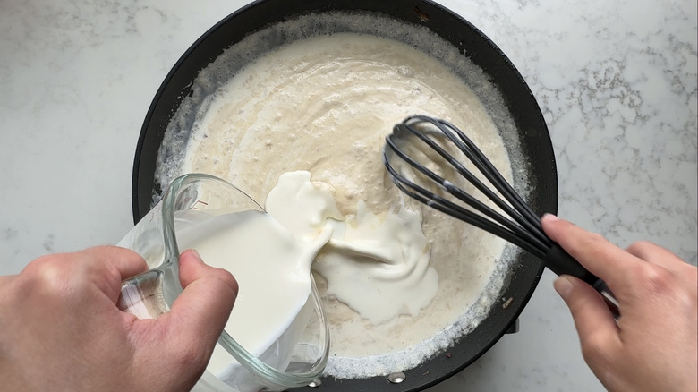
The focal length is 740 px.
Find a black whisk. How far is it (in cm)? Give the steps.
Pixel: (485, 214)
Edges: (394, 132), (617, 309)
Apparent size = sqrt((617 - 394)^2 + (309 - 132)^2) = 285 px
True size ≈ 19.5 cm
Distance from the camera = focal length * true size / apparent size = 740 * 19.5 / 285 = 50.6 cm
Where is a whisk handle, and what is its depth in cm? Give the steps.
Pixel: (580, 272)
Edges: (548, 251), (619, 311)
Apparent size = sqrt((619 - 548)^2 + (311 - 251)^2) = 93 px
True size ≈ 5.7 cm
Distance from the camera = focal length * true size / apparent size = 740 * 5.7 / 93 = 45.4 cm
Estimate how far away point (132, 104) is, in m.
0.617
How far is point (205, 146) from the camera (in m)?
0.602
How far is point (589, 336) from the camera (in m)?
0.419
